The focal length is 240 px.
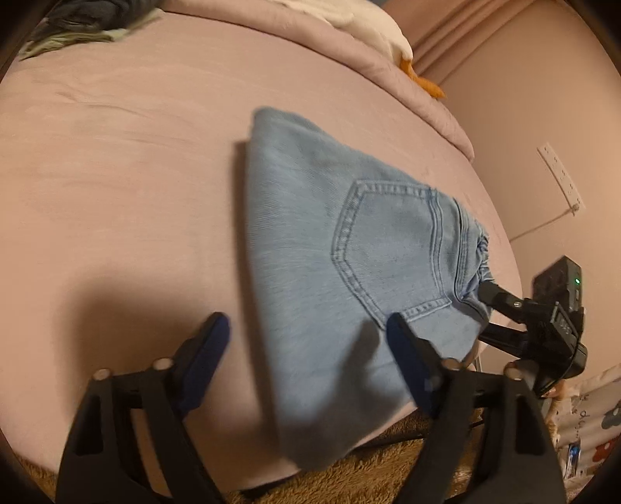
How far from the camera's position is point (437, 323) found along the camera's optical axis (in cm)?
16.0

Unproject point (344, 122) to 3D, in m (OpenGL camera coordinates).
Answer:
(0.046, 0.179, -0.286)

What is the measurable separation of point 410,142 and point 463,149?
599mm

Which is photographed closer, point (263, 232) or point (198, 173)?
point (263, 232)

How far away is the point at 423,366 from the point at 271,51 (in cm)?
47.4

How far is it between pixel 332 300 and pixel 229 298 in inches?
2.11

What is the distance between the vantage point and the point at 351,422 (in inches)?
3.96

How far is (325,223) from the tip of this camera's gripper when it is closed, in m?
0.053

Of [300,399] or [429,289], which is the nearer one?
[300,399]

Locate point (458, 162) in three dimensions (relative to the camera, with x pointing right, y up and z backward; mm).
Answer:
(488, 306, -637)

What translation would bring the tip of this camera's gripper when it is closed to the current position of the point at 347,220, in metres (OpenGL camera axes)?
(0.022, 0.055, -0.011)

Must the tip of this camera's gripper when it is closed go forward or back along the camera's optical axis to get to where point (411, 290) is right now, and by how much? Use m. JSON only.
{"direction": "forward", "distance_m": 0.027}

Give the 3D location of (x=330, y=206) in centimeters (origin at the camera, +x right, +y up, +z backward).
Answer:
(1.1, 2.8, -13.7)

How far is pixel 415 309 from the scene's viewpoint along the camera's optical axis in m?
0.154

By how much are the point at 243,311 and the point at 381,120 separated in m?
0.416

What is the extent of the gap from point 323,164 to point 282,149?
0.026 m

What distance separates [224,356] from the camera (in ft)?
0.337

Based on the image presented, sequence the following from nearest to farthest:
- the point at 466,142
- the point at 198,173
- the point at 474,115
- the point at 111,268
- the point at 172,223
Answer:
the point at 111,268 → the point at 172,223 → the point at 198,173 → the point at 466,142 → the point at 474,115

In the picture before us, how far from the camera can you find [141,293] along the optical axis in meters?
0.093

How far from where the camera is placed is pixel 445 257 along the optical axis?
181 mm

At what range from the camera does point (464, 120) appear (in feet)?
3.684

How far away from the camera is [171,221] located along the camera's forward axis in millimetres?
116

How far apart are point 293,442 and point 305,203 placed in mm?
123

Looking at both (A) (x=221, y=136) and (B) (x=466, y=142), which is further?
(B) (x=466, y=142)

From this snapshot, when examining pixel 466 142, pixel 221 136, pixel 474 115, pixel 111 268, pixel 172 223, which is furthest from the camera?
pixel 474 115

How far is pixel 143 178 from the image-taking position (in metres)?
0.114

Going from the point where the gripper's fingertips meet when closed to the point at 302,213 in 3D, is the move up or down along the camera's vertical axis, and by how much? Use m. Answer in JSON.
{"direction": "up", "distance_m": 0.056}
